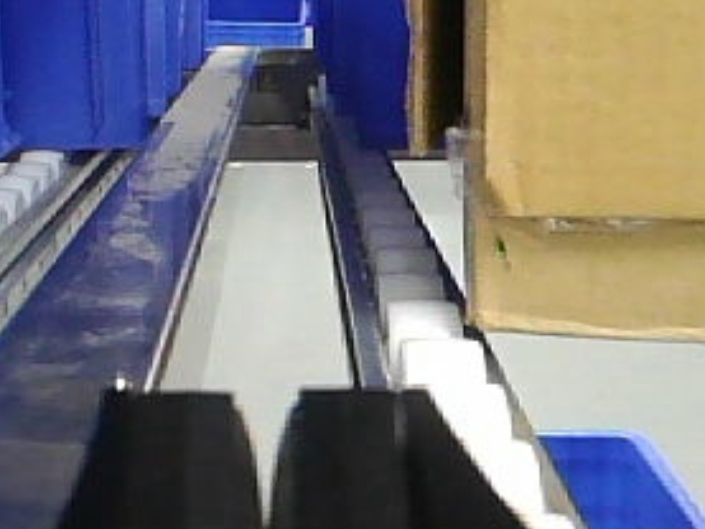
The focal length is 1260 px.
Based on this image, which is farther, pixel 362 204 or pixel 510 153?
pixel 362 204

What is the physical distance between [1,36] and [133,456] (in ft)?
1.813

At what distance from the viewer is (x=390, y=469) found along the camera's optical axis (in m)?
0.097

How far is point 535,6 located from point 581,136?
0.036 m

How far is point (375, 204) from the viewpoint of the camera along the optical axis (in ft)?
1.756

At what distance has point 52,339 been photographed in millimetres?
348

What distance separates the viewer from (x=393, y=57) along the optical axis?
0.659 m

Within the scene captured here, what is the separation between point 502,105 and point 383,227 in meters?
0.178

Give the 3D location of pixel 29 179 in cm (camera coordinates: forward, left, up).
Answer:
(55.2, 14.6, 3.8)

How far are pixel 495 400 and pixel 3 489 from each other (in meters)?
0.140

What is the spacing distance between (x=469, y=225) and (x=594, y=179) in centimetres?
4.5

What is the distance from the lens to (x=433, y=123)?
1.321 ft

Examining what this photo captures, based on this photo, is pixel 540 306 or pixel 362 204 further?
pixel 362 204

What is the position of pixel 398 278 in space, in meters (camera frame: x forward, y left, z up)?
(0.427, -0.015, -0.005)

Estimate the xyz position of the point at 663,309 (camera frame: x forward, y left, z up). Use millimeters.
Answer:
(344, -82, -11)

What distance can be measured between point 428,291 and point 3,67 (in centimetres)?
30.2

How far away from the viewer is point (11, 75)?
0.618 m

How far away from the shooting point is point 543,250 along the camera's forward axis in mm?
340

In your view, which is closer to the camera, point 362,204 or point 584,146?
point 584,146

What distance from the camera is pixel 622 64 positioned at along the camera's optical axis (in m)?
0.318

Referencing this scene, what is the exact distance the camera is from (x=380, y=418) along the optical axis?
0.339ft
